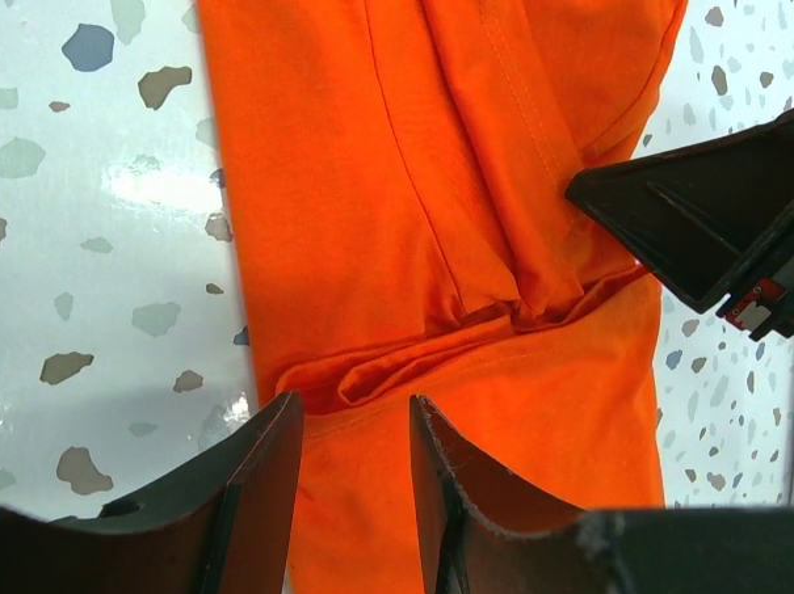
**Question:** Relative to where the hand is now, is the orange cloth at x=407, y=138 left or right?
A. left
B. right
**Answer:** B.

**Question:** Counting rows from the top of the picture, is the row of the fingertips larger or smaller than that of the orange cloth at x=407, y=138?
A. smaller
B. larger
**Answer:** B.

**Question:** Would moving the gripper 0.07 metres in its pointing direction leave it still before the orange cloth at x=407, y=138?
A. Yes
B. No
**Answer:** A.

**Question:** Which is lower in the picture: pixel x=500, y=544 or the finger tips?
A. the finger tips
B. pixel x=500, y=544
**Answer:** B.

